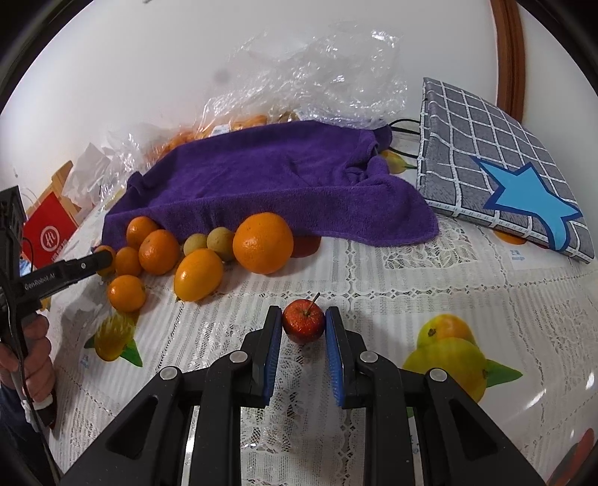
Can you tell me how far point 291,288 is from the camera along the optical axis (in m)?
0.15

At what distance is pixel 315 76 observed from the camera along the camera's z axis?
30.3 cm

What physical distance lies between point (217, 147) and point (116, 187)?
242 millimetres

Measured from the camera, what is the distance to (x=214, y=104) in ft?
1.29

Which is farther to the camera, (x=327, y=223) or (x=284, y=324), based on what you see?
(x=327, y=223)

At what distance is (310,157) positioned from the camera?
0.27 meters

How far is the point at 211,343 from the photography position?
0.433ft

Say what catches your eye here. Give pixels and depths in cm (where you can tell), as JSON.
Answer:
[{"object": "large orange", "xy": [262, 243], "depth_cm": 14.5}, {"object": "small red apple", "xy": [303, 320], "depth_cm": 11.0}, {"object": "lace tablecloth", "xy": [411, 269]}, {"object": "towel", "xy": [269, 180], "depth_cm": 24.8}, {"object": "blue star", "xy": [501, 180]}]

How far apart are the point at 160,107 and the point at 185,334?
0.63 metres

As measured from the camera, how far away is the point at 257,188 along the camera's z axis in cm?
23.9

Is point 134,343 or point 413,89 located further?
point 413,89

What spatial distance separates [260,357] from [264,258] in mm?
80

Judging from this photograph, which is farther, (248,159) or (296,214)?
(248,159)

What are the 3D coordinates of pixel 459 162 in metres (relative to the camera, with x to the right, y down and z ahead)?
(0.183, -0.108, 0.208)

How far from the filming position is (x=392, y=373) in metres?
0.07

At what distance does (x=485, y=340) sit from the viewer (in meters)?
0.10

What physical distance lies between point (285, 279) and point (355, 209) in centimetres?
7.0

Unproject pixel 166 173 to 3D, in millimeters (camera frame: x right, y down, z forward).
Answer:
(-229, -135, 317)
